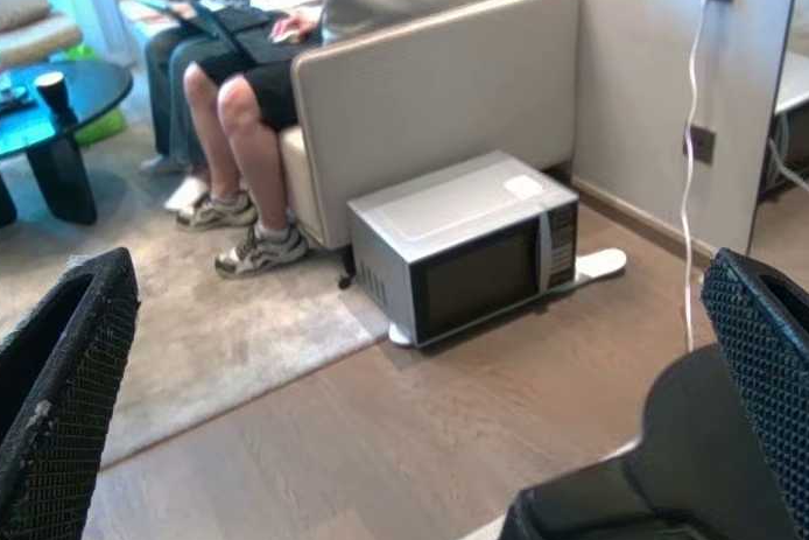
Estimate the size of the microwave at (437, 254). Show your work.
Physical size ≈ 56.9 cm
Edge pixels: (359, 282), (577, 206)
Size in pixels = sqrt((577 - 359)^2 + (282 - 206)^2) = 231 px
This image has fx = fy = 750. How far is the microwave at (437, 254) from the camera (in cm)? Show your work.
Distance from the camera = focal length * physical size / size in pixels = 750 * 56.9 / 231 = 184.7 cm
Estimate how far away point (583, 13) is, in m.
2.029
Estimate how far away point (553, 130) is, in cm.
218.3
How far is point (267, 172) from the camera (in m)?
1.992
